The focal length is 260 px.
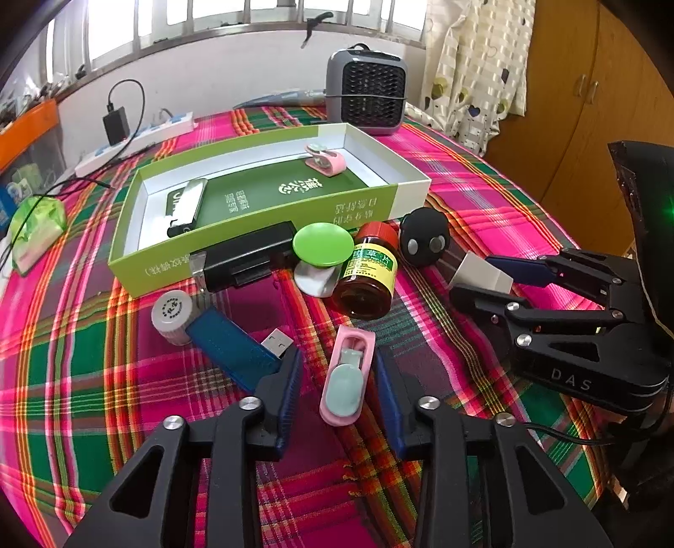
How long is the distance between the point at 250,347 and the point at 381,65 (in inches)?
14.19

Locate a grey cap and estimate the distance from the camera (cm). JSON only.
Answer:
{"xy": [172, 310], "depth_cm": 11.8}

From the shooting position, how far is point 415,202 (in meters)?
0.20

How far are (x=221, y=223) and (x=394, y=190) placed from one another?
0.398 feet

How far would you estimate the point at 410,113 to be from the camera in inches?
18.63

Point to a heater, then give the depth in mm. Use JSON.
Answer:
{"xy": [366, 97], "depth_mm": 278}

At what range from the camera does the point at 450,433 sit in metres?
0.06

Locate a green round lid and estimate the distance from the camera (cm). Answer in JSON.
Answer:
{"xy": [322, 244], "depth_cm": 13.9}

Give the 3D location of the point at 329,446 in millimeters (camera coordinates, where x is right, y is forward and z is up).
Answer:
(-3, 102, -73)

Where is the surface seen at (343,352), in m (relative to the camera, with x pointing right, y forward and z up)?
(0.003, 0.114, -0.029)

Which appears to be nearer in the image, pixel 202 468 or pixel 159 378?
pixel 202 468

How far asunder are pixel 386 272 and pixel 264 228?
7.6 cm

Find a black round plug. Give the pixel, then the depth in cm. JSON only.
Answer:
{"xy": [423, 237], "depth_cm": 16.5}

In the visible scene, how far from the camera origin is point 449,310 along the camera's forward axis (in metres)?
0.15

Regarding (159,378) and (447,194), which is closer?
(159,378)

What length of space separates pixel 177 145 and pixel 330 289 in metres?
0.36

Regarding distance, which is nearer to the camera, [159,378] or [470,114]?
[159,378]

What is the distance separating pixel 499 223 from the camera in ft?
0.74

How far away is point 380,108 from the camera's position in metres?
0.29

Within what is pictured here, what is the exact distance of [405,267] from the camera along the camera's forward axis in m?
0.17

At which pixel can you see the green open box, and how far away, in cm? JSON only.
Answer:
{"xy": [267, 200], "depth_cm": 20.6}

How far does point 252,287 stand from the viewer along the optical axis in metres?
0.15

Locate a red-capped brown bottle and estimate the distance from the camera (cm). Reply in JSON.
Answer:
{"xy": [371, 274], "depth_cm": 12.5}
